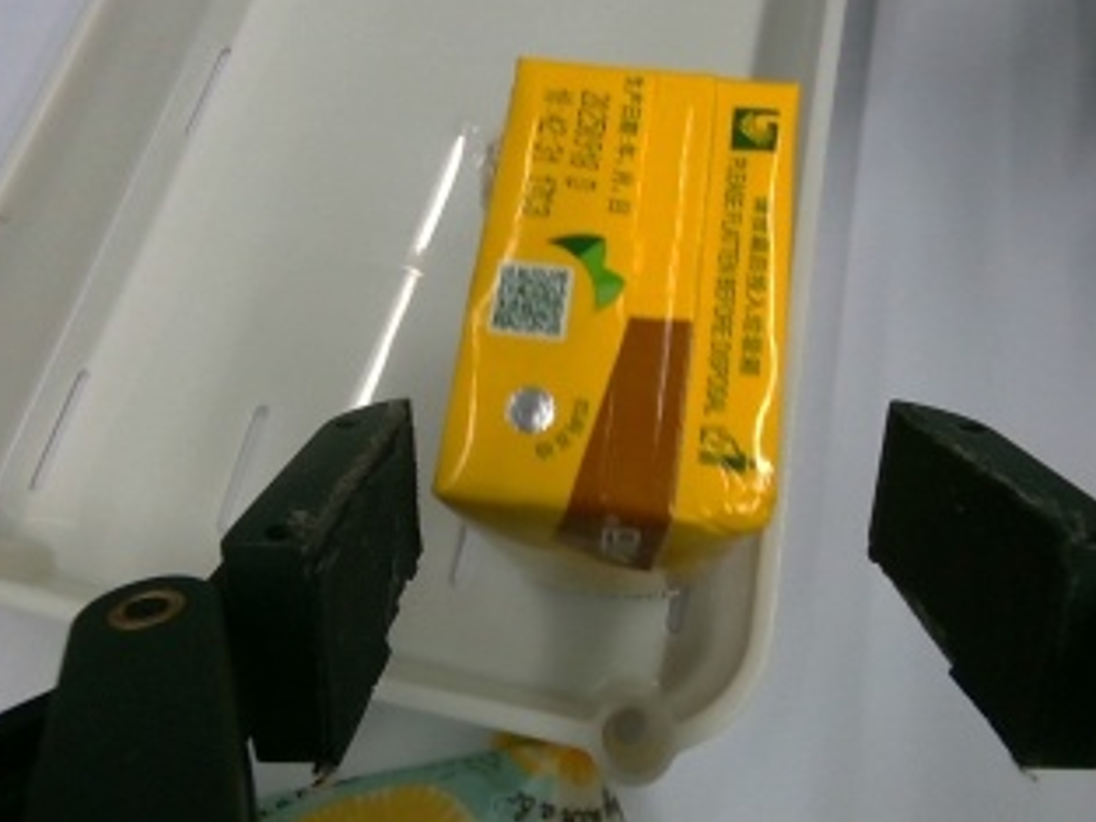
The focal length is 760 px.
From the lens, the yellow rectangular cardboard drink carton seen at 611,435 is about 9.0 centimetres away.
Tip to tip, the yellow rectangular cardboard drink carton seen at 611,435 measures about 6.6 centimetres.
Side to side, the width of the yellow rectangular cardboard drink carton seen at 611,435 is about 3.9 centimetres.
